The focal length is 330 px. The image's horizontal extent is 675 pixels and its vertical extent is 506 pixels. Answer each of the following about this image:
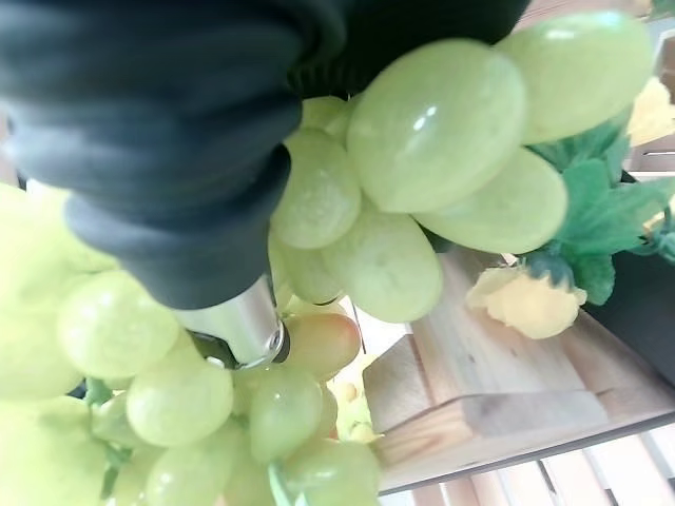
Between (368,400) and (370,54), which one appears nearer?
(370,54)

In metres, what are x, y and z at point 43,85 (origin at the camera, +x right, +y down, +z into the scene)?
(-0.031, -0.021, 0.037)

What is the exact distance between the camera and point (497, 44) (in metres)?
0.063

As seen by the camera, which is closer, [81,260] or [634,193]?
[81,260]

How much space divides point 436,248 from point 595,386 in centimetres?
8.9

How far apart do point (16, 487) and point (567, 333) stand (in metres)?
0.184

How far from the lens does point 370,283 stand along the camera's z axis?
3.18 inches

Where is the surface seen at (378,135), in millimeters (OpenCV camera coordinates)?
(11, -25, 62)

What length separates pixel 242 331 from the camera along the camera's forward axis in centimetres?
7.5

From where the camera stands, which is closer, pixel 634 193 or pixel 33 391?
pixel 33 391

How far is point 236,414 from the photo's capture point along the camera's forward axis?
96mm

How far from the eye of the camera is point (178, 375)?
0.260 ft

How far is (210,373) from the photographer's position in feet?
0.268

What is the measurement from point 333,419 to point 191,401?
49mm

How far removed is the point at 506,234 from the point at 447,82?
0.037m

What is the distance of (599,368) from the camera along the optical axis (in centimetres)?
12.7

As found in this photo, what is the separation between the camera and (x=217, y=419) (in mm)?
83

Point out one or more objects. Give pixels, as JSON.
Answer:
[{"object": "grapes", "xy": [432, 138]}]
